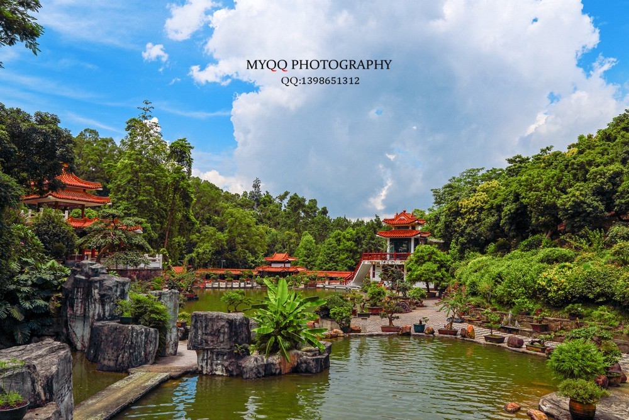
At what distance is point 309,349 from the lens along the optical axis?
1239 centimetres

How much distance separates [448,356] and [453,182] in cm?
4060

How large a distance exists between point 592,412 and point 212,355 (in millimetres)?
8841

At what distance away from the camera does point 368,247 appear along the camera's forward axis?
56438 mm

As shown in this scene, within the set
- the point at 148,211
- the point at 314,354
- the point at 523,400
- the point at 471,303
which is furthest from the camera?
the point at 148,211

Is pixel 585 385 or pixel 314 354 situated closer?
pixel 585 385

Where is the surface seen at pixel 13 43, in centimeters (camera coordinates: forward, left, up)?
(1395, 982, 544)

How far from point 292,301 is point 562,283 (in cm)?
1331

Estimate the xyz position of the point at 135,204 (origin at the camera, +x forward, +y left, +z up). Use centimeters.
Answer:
(3603, 1508, 42)

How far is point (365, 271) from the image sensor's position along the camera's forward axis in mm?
46281

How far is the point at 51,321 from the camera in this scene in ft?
45.5

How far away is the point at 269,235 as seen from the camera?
68500 mm

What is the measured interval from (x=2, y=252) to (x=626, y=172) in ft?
97.5

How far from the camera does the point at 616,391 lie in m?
10.3

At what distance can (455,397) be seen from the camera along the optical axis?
10.3 m

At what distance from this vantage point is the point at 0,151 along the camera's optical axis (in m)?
14.4

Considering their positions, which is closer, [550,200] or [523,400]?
[523,400]

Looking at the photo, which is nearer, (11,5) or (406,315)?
(11,5)

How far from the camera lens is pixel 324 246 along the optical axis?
194 ft

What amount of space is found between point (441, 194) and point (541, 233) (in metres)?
22.4

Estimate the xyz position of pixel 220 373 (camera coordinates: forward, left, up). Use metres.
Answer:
(11.48, 2.52, -4.39)

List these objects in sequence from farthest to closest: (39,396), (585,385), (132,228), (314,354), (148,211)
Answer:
(148,211) > (132,228) > (314,354) > (585,385) > (39,396)

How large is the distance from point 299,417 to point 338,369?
12.9 feet
